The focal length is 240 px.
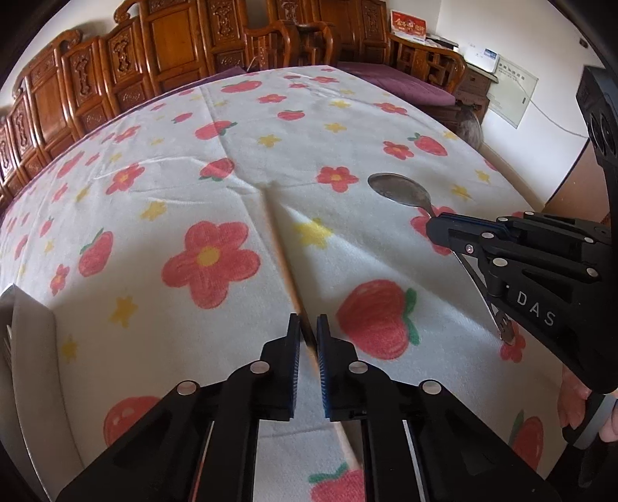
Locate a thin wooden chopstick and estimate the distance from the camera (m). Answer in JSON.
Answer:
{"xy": [279, 239], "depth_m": 0.160}

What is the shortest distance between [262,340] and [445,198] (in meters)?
0.197

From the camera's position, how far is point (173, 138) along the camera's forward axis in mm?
242

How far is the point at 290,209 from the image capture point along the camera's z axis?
17.5 cm

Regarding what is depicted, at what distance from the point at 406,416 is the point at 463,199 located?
212mm

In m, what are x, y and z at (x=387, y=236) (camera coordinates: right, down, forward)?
(0.057, -0.019, 0.165)

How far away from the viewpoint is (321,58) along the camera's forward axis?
54.0cm

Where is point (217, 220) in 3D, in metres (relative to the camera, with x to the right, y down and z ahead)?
(-0.069, -0.032, 0.168)

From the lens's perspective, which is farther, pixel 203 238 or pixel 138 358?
pixel 203 238

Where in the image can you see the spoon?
[399,189]

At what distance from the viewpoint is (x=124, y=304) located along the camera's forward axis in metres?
0.130

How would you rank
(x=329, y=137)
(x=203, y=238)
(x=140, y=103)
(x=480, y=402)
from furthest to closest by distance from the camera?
1. (x=140, y=103)
2. (x=329, y=137)
3. (x=203, y=238)
4. (x=480, y=402)

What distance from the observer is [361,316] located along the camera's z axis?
5.27 inches

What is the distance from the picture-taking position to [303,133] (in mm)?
236

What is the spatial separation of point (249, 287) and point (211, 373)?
0.187ft

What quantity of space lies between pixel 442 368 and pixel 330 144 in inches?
8.82

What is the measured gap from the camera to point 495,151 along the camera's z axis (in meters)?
1.103

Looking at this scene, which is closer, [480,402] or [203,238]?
[480,402]

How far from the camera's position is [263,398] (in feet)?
0.223
